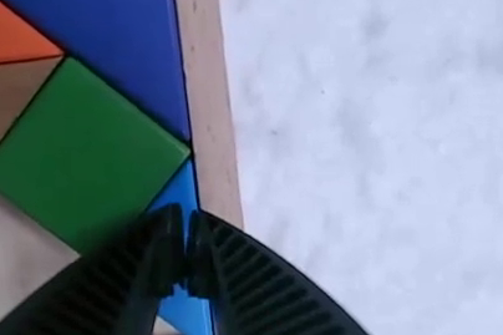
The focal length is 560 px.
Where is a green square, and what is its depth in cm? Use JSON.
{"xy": [85, 161], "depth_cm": 13.4}
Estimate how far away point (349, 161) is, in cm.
14.5
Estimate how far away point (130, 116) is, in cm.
13.3
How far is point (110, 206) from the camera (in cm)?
13.6
